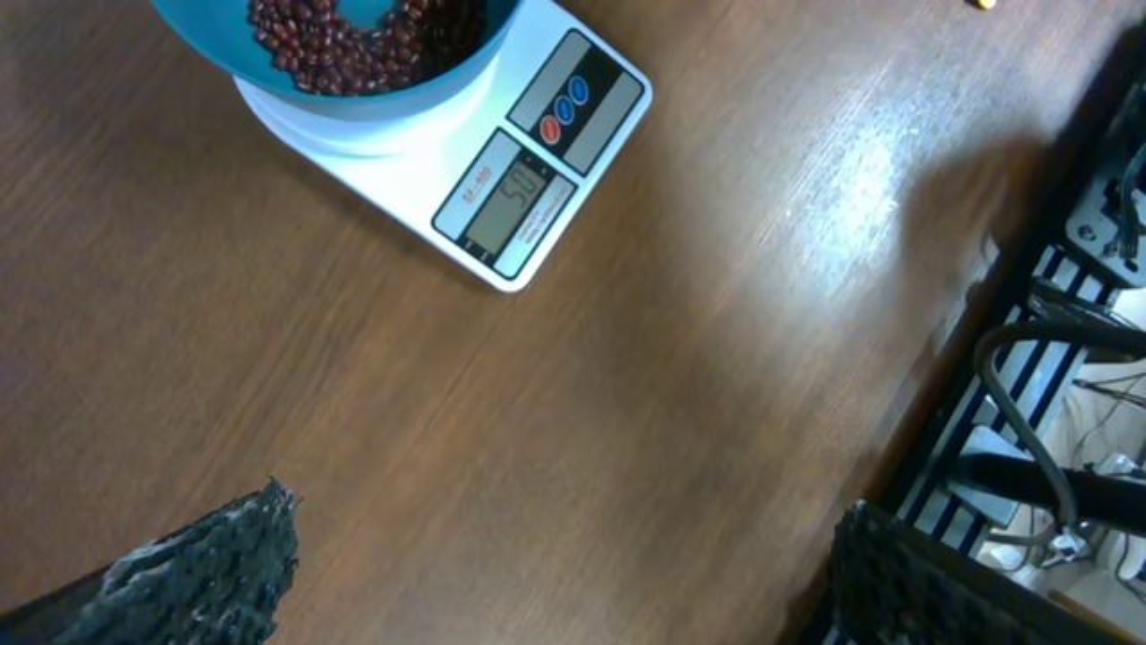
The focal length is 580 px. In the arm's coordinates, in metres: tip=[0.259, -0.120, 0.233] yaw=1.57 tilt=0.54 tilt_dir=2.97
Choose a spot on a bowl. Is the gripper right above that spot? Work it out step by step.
Bowl: pixel (341, 65)
Spot straight below the gripper: (528, 412)
Error right in the picture ≈ -0.098 m
Error up in the picture ≈ 0.176 m
Picture right, in the arm's axes = (cos(yaw), sin(yaw)) = (cos(1.57), sin(1.57)) = (0.001, 1.000)
Picture up, in the arm's axes = (-sin(yaw), cos(yaw)) = (-1.000, 0.001)
Move = error right × picture right + error up × picture up = -0.098 × (0.001, 1.000) + 0.176 × (-1.000, 0.001) = (-0.176, -0.098) m
Goal = tip + move = (0.259, -0.120) + (-0.176, -0.098) = (0.083, -0.218) m
Length of the move = √((-0.176)² + (-0.098)²) = 0.201 m
Lined up (within 0.02 m)? 0.201 ≥ 0.02, so no
